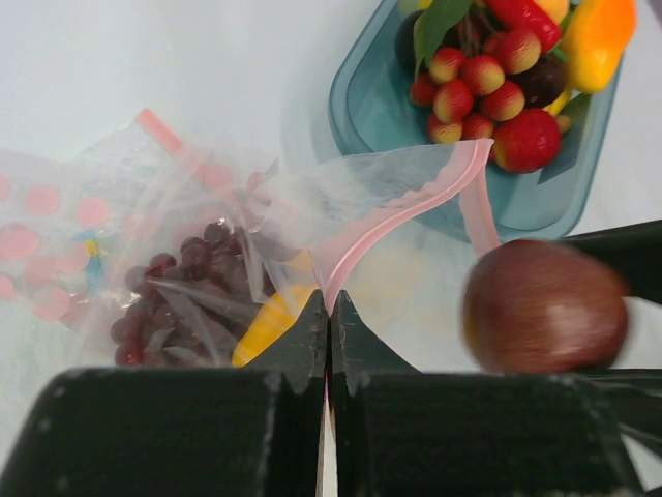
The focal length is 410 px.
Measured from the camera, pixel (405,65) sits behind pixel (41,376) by 0.15 m.
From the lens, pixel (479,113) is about 0.41 m away.
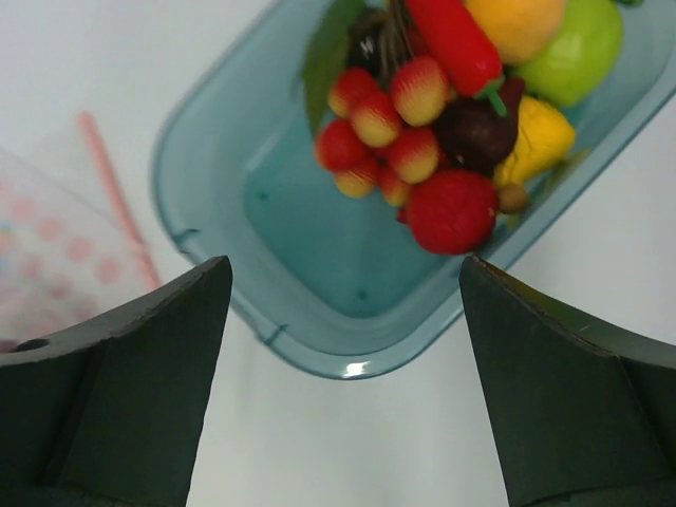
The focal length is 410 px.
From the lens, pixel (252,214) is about 0.39 m away.
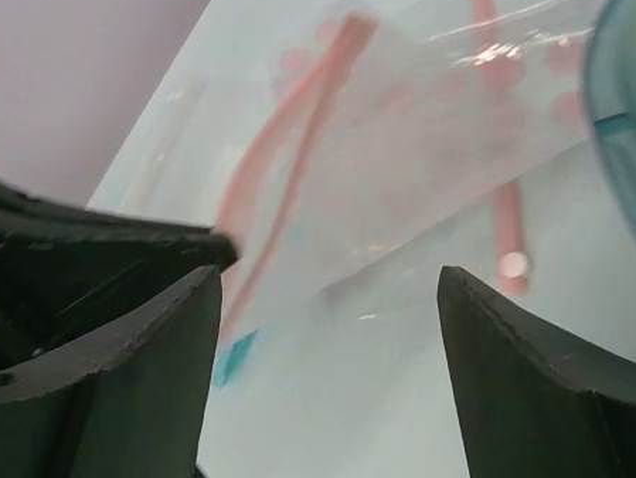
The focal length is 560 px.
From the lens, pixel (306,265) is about 0.42 m away.
